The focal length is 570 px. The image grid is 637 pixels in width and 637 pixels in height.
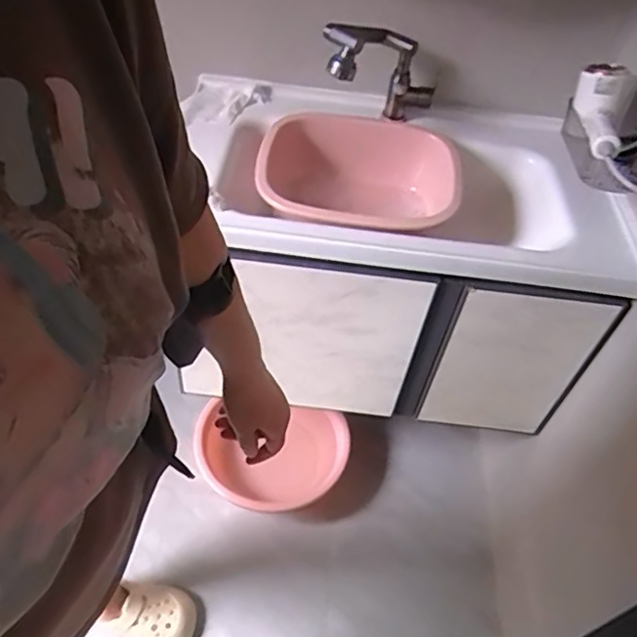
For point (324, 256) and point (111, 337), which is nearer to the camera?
point (111, 337)

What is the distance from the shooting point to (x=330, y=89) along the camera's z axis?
1.080m

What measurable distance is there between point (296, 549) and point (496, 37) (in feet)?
3.797

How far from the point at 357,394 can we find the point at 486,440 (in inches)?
16.14

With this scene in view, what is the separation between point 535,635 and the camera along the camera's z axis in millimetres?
1178

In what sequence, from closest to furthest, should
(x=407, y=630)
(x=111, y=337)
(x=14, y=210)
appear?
(x=14, y=210) → (x=111, y=337) → (x=407, y=630)

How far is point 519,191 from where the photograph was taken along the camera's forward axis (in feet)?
3.632

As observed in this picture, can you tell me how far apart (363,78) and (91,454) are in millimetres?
996

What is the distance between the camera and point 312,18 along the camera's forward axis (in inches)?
40.89

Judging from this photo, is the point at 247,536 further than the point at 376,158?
Yes

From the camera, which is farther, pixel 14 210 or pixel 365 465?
pixel 365 465

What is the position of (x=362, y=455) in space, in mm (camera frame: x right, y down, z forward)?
(111, 342, 1427)

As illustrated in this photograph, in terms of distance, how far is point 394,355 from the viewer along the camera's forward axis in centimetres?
105.9

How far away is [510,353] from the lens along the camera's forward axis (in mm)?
1028

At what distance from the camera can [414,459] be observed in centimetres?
142.5

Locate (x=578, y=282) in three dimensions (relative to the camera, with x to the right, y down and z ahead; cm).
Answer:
(39.4, -5.4, 86.8)

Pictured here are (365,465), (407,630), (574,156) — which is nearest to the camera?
(574,156)

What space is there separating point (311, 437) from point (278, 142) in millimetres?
702

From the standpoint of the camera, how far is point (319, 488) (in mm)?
1383

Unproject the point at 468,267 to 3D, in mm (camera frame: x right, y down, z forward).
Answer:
(230, -79, 881)

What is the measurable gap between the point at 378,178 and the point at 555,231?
0.342 metres

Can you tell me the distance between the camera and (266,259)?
2.966 ft

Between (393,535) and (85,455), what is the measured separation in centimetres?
123.2
